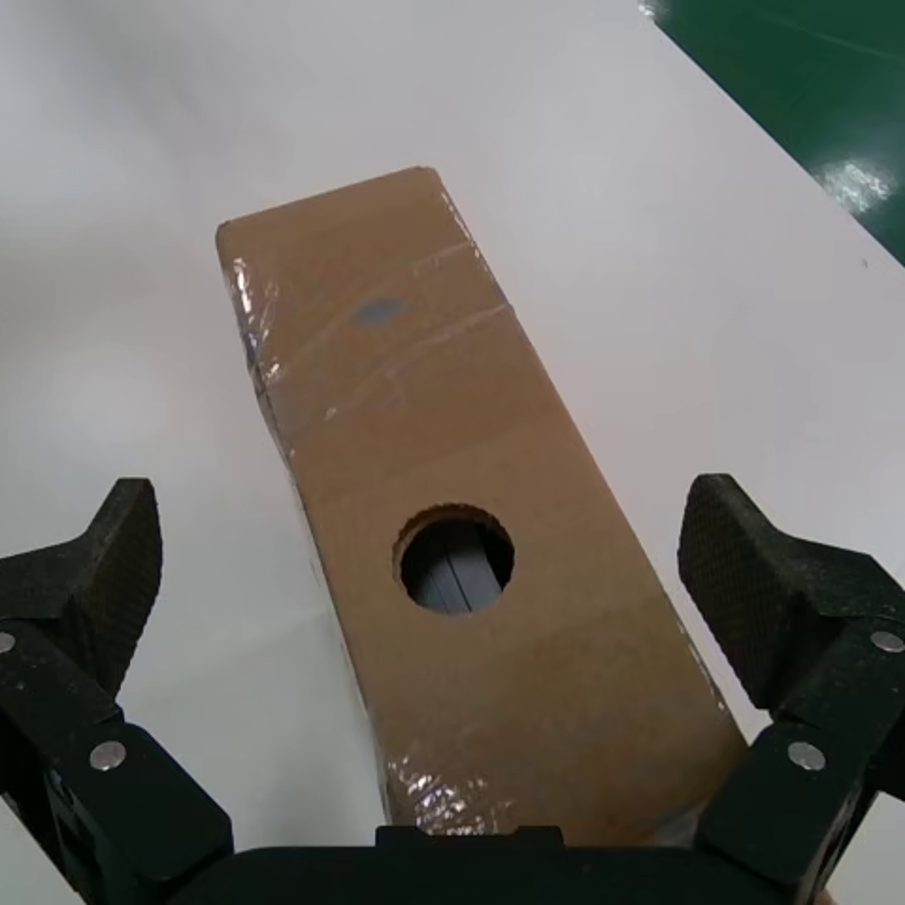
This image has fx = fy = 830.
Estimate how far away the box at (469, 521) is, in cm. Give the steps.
Actual size ≈ 5.0 cm
Opposite edges: (323, 568), (603, 480)
Size in pixels = √((603 - 323)² + (568 - 480)²) = 294 px
Distance = focal length · actual size / size in pixels = 830 · 5.0 / 294 = 14.1 cm
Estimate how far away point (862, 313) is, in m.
0.429
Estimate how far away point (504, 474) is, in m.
0.142
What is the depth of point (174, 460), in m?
0.435
